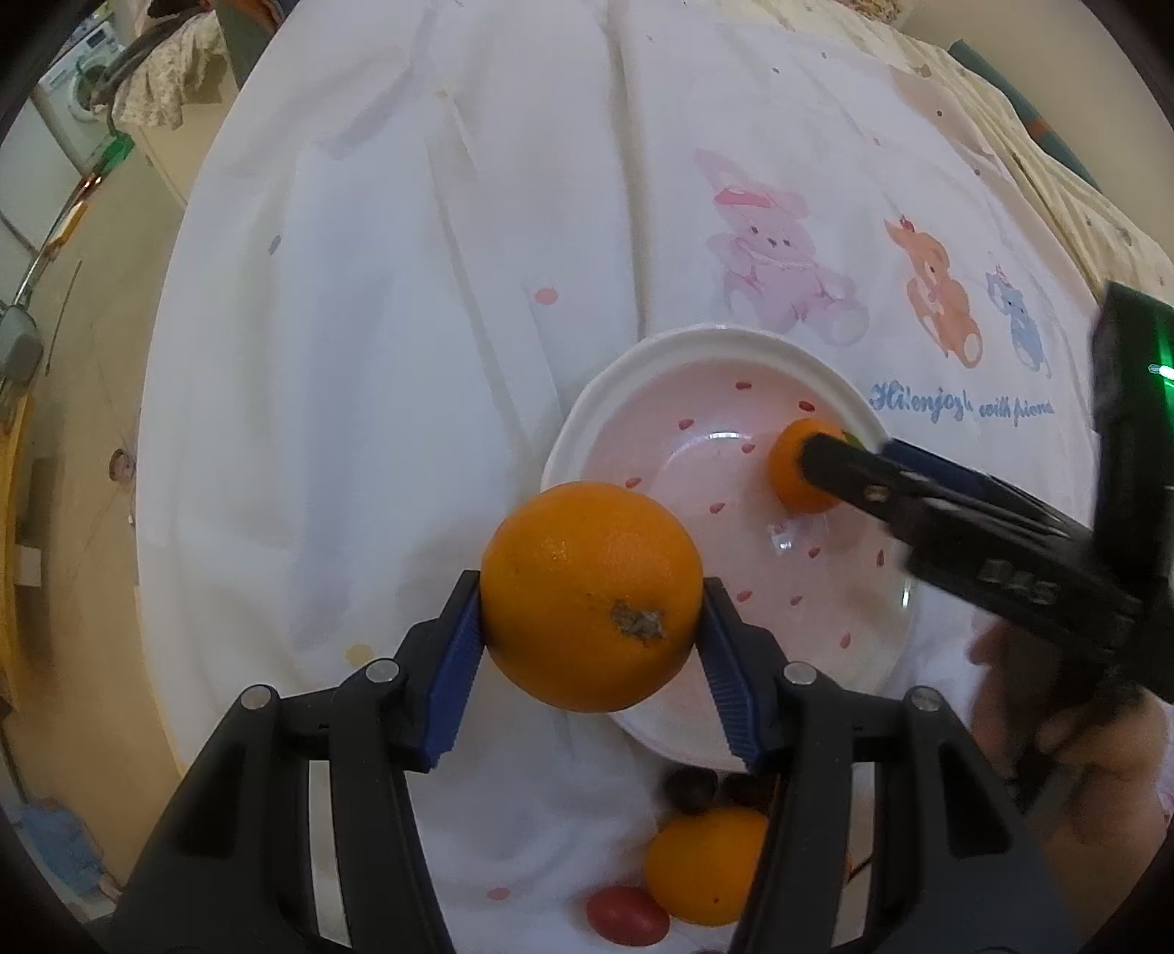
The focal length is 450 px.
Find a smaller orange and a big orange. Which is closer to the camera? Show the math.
Smaller orange: at (800, 498), depth ~ 19.3 cm
Big orange: at (593, 574), depth ~ 9.6 cm
Comparison: 9.6 < 19.3
Answer: big orange
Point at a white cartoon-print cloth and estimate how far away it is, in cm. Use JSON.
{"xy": [442, 210], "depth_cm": 19.9}
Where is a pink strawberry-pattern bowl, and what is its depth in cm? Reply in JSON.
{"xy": [682, 422], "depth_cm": 20.6}
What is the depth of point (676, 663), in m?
0.101
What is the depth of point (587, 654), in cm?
9.4
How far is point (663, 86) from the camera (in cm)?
25.7
